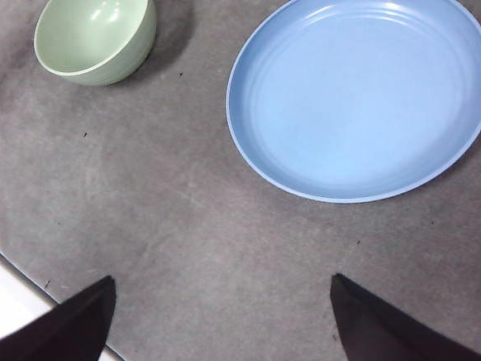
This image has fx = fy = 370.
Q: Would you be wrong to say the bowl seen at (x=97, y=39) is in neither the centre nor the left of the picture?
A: Yes.
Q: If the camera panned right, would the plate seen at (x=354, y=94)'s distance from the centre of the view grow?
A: No.
